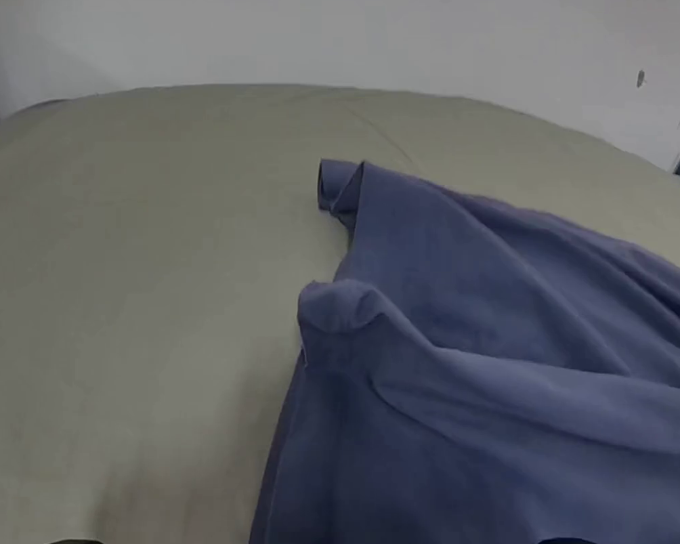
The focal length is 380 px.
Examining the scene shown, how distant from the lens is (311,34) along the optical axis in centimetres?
71.0

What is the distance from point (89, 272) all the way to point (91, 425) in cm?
11.3

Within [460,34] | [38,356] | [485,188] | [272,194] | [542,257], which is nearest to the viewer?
[38,356]

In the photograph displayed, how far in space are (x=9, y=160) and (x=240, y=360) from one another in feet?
1.670

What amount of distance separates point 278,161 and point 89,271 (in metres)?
0.191

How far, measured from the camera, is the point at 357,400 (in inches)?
5.94

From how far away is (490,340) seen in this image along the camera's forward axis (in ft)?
0.596

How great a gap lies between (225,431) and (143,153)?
0.335 m

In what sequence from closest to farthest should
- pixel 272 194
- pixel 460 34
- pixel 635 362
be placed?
1. pixel 635 362
2. pixel 272 194
3. pixel 460 34

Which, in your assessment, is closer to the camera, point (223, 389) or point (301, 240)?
point (223, 389)

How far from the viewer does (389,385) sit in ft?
0.500

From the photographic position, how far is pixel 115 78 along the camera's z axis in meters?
0.741

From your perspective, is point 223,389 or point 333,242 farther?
point 333,242

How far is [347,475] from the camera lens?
0.128 m

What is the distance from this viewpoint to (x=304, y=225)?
25.7 centimetres

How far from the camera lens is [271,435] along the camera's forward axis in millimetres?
139

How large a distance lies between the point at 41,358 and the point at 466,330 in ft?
0.719

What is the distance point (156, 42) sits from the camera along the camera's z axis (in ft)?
2.306

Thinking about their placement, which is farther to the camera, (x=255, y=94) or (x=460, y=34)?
(x=460, y=34)

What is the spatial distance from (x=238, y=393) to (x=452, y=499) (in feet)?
0.320

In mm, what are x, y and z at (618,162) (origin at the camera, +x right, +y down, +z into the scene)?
(489, -222, 569)

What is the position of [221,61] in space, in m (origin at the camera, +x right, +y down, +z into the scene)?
(-0.241, -0.463, 0.737)

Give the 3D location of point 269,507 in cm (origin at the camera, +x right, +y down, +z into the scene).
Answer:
(-2.5, 8.1, 11.5)
